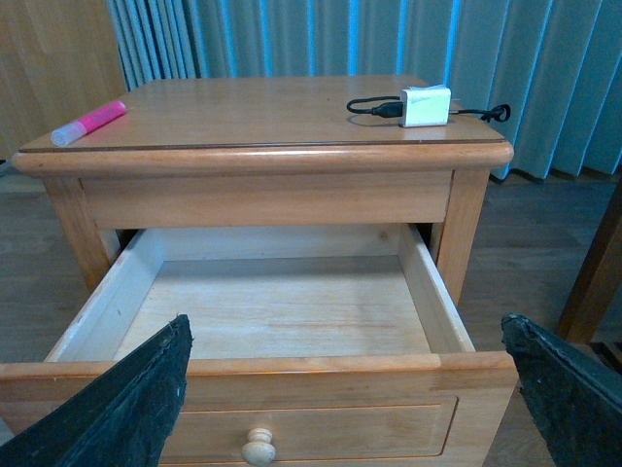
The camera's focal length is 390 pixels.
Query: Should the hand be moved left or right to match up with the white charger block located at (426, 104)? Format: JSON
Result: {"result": "right"}
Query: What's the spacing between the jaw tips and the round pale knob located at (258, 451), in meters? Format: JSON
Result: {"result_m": 0.22}
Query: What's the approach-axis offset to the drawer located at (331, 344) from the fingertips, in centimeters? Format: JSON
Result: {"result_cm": 23}
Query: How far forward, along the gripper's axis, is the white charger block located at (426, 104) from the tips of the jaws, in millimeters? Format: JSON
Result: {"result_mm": 342}
